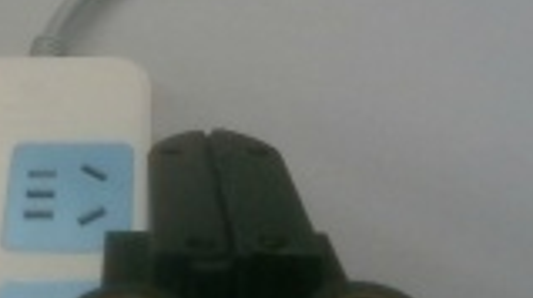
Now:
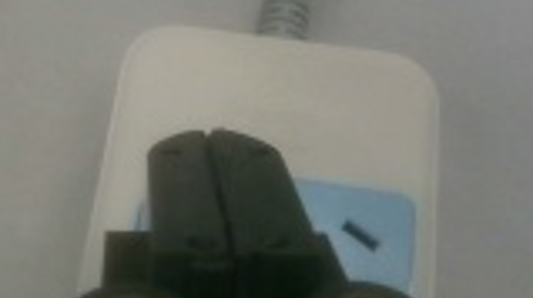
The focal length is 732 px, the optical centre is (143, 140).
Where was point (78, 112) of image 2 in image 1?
out of view
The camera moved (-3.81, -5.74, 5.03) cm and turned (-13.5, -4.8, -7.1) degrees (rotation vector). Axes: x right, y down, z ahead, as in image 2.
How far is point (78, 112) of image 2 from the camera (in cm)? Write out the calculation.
Same point in image 1: out of view, so can't triangulate
Depth by eye ≈ 19.0 cm
